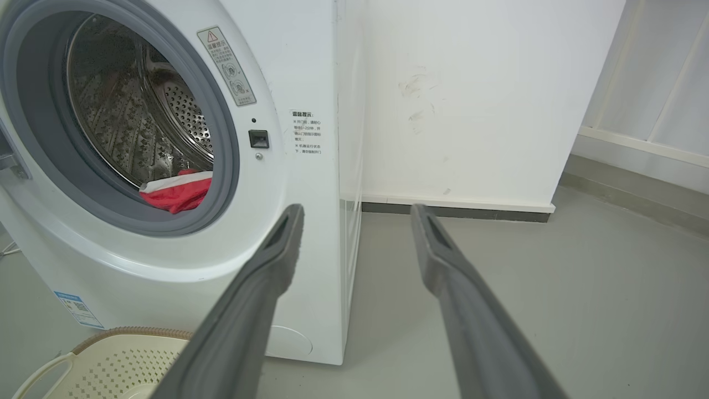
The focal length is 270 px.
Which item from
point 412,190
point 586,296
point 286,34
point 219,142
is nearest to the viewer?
point 286,34

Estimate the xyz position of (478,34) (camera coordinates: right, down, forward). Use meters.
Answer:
(0.341, -0.437, 0.728)

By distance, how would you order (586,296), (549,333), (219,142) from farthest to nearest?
(586,296), (549,333), (219,142)

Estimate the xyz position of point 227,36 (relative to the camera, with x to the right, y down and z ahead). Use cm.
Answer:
(-12.9, -16.5, 28.0)

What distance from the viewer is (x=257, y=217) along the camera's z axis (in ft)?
1.304

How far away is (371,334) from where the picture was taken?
0.631 meters

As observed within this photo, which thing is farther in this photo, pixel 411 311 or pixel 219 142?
pixel 411 311

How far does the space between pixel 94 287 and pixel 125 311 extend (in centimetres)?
7.3

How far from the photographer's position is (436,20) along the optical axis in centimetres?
72.7

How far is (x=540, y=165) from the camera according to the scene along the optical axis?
0.883 m

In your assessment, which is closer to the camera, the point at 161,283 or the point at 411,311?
the point at 161,283

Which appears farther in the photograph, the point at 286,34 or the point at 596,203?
the point at 596,203

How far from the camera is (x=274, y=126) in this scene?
0.324 metres

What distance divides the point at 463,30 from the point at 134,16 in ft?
2.432

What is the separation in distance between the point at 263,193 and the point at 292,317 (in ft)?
0.794

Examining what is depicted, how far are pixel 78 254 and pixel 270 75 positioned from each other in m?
0.487

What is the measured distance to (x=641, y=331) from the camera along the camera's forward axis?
2.018 feet

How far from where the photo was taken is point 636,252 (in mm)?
847

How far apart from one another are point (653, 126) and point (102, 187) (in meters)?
1.889

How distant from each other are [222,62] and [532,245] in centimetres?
98.8

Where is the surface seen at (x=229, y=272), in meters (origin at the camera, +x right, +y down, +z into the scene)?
(-0.195, 0.120, 0.432)

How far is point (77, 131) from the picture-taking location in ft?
1.464

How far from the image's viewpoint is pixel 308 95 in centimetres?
28.4
